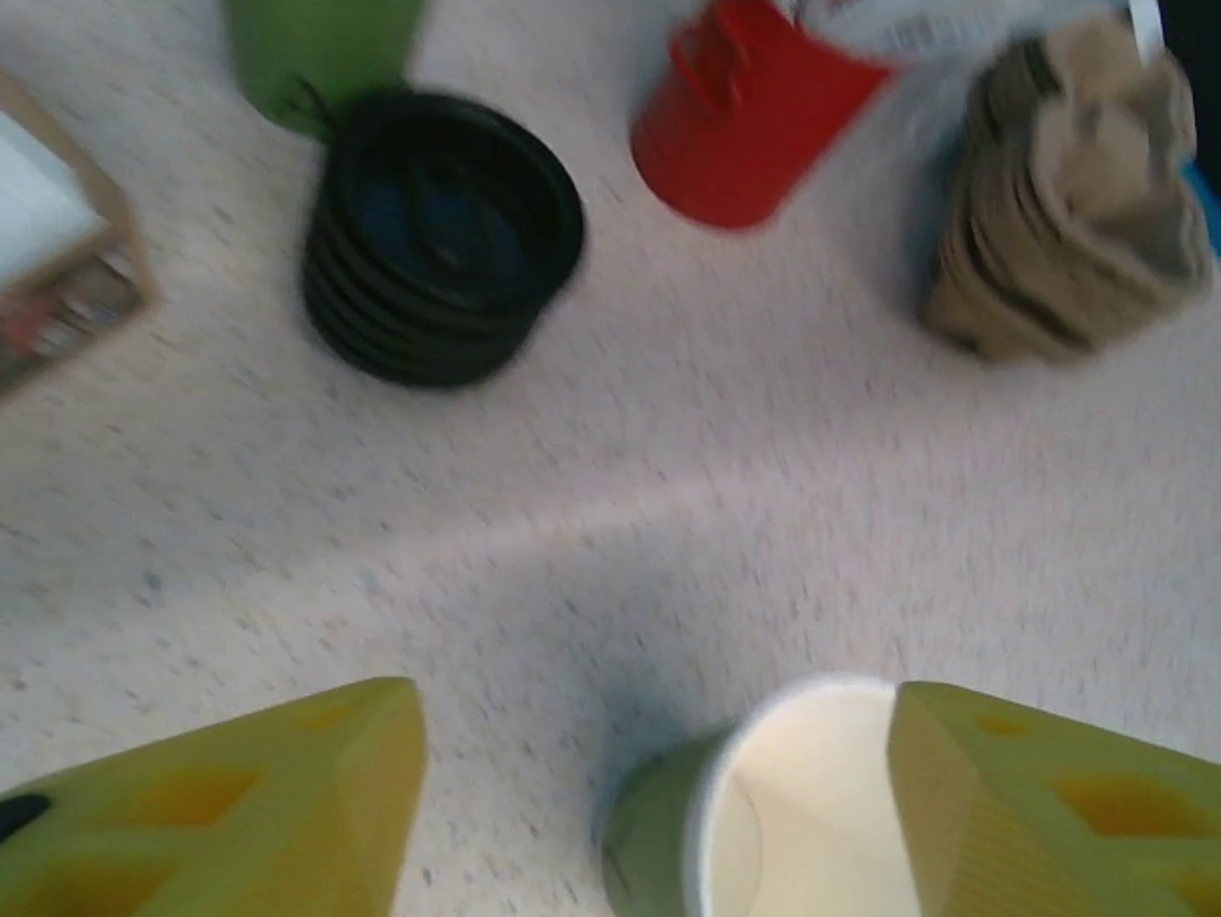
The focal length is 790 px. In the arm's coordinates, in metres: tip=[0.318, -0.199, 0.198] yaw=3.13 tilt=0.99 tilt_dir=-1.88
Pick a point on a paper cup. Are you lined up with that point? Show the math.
Paper cup: pixel (762, 821)
Going straight down, the gripper lands at: (417, 778)
Gap right in the image ~ 0.126 m
Gap up in the image ~ -0.012 m
Image right, in the arm's axes = (cos(yaw), sin(yaw)) = (cos(3.13), sin(3.13)) = (-1.000, 0.012)
Image up, in the arm's axes = (-sin(yaw), cos(yaw)) = (-0.012, -1.000)
Move = gap right * image right + gap up * image up = 0.126 * (-1.000, 0.012) + (-0.012) * (-0.012, -1.000) = (-0.126, 0.014) m
New position = tip + move = (0.318, -0.199) + (-0.126, 0.014) = (0.192, -0.185) m
Length of the move = sqrt((-0.126)**2 + 0.014**2) = 0.127 m
Lined up (within 0.02 m)? 0.127 >= 0.02, so no
